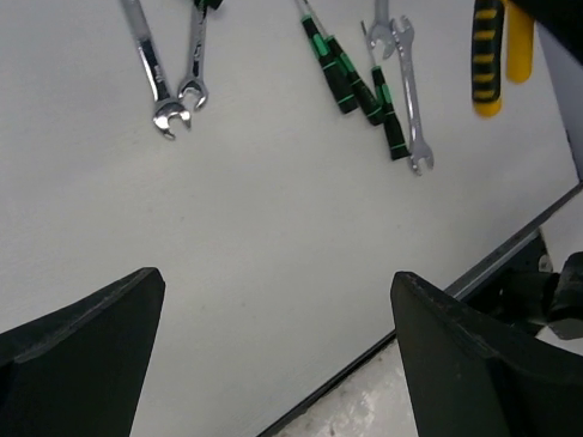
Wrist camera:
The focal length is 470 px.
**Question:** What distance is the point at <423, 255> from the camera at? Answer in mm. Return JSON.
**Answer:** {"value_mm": 503}

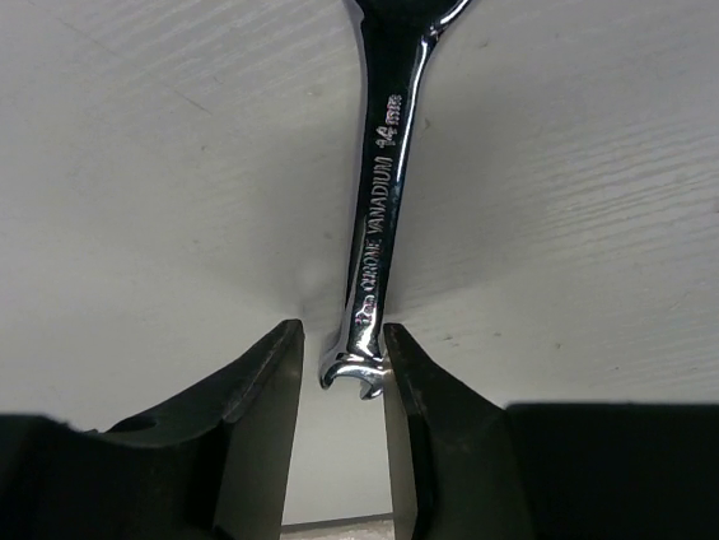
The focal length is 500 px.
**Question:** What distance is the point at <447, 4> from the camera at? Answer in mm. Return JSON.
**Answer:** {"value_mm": 94}

